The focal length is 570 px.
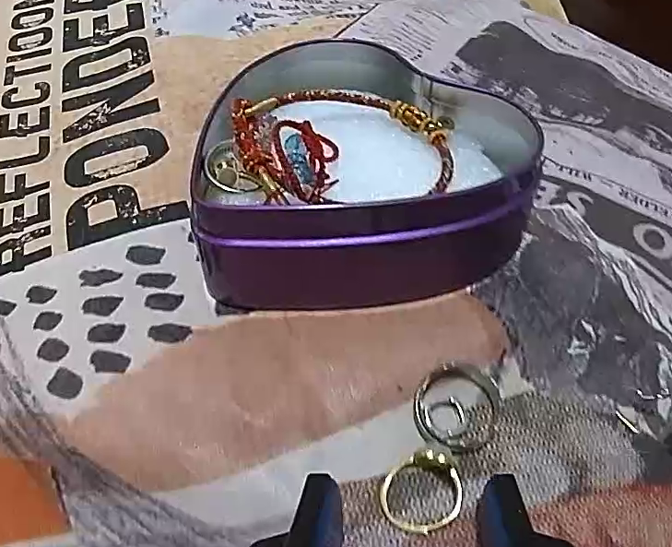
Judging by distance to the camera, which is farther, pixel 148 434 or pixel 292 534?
pixel 148 434

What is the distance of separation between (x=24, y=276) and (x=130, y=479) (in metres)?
0.080

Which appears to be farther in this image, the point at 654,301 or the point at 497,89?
the point at 497,89

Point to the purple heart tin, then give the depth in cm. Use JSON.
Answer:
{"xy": [359, 260], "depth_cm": 13.9}

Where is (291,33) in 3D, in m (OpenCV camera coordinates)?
(-0.023, -0.112, 0.248)

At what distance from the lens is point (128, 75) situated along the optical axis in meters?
0.224

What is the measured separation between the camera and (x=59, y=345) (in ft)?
0.466

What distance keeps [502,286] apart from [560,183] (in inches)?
2.32

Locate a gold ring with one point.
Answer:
(420, 491)

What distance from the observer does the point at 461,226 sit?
0.139 meters

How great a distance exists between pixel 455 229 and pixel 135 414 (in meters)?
0.090

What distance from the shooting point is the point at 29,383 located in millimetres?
132

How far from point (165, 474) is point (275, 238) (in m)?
0.060

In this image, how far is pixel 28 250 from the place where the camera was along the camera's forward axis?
6.50 inches

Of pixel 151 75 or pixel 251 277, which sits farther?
pixel 151 75

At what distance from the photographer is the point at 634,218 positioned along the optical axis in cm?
17.7

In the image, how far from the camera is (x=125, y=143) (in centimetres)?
20.3

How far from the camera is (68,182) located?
0.621 feet

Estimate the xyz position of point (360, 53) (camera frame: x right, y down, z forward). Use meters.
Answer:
(0.007, -0.078, 0.191)
